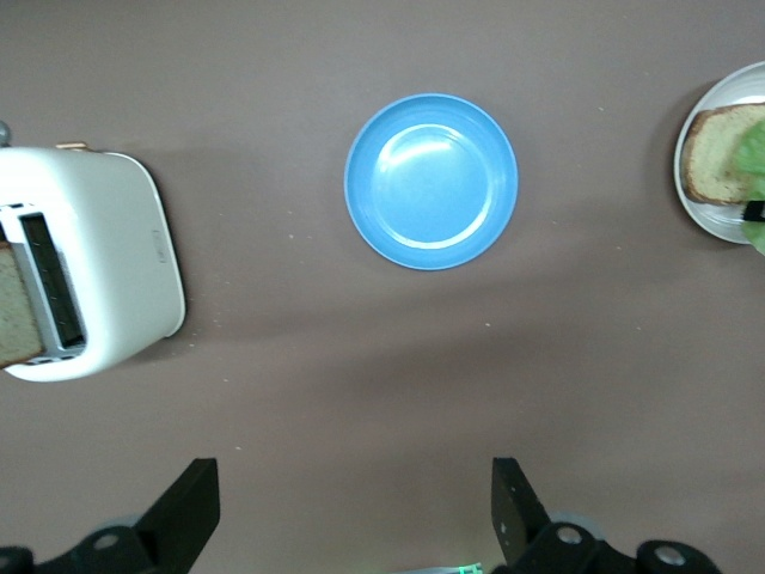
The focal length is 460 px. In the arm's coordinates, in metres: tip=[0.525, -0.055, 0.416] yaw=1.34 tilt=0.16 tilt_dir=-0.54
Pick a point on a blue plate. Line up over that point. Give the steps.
Blue plate: pixel (432, 168)
Going straight down, the gripper lands at: (393, 262)
Gap right in the image ≈ 0.047 m
Gap up in the image ≈ 0.110 m
Image right, in the arm's axes = (cos(yaw), sin(yaw)) = (cos(1.34), sin(1.34)) = (0.229, 0.973)
Image up, in the arm's axes = (-sin(yaw), cos(yaw)) = (-0.973, 0.229)
Move = gap right · image right + gap up · image up = 0.047 · (0.229, 0.973) + 0.110 · (-0.973, 0.229) = (-0.096, 0.071) m
Target = tip + move = (0.525, -0.055) + (-0.096, 0.071) = (0.429, 0.016) m
Length of the move = √((-0.096)² + 0.071²) = 0.119 m
Lined up to begin with (within 0.02 m)? 0.119 ≥ 0.02, so no
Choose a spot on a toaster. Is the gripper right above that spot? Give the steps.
Toaster: pixel (84, 221)
Going straight down, the gripper lands at: (393, 262)
Gap right in the image ≈ -0.281 m
Gap up in the image ≈ 0.069 m
Image right, in the arm's axes = (cos(yaw), sin(yaw)) = (cos(1.34), sin(1.34)) = (0.229, 0.973)
Image up, in the arm's axes = (-sin(yaw), cos(yaw)) = (-0.973, 0.229)
Move = gap right · image right + gap up · image up = -0.281 · (0.229, 0.973) + 0.069 · (-0.973, 0.229) = (-0.131, -0.258) m
Target = tip + move = (0.525, -0.055) + (-0.131, -0.258) = (0.394, -0.313) m
Length of the move = √((-0.131)² + (-0.258)²) = 0.289 m
Lined up (within 0.02 m)? 0.289 ≥ 0.02, so no
